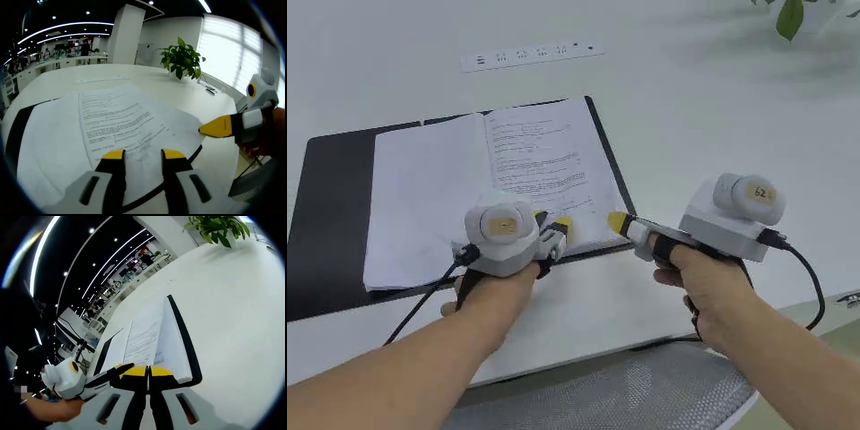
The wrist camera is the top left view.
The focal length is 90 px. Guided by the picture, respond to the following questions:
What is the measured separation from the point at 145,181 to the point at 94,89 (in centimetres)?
32.5

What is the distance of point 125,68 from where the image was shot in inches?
29.70

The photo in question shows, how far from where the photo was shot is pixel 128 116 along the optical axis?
0.647 ft

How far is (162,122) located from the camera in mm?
200

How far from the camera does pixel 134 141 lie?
146 millimetres

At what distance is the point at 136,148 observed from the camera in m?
0.13

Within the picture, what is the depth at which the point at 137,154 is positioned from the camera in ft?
0.41

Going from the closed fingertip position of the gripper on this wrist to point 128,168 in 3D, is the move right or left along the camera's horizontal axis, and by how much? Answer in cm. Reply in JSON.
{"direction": "left", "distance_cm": 2.4}

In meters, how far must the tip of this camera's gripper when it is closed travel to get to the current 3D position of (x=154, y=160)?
0.02

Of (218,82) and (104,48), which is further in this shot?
(104,48)

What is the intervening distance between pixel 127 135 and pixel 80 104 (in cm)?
14.7

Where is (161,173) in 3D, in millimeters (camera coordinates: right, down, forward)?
(25, 91, 101)

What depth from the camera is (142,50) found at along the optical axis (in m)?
3.04

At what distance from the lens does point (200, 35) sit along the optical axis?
155.5cm

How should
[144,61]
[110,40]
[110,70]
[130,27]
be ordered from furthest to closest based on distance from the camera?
[144,61]
[110,40]
[130,27]
[110,70]

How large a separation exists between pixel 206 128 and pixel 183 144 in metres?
0.06

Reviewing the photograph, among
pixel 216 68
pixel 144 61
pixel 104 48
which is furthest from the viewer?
pixel 104 48

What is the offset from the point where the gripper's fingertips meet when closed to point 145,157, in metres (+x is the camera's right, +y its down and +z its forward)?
(0.000, 0.015, 0.007)

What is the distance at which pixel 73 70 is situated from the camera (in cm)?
52.4

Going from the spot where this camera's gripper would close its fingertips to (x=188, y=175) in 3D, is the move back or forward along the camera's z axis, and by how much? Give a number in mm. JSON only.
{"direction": "back", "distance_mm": 64}

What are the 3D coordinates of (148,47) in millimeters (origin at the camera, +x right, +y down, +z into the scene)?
(153, -2086, 2827)

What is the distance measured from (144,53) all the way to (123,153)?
3.53m

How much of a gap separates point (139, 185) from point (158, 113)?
0.17 metres

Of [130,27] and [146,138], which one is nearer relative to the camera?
[146,138]

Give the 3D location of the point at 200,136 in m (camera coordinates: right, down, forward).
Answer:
(0.082, 0.043, 0.112)

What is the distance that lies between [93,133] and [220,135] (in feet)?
0.62

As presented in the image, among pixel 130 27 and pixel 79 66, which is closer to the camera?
pixel 79 66
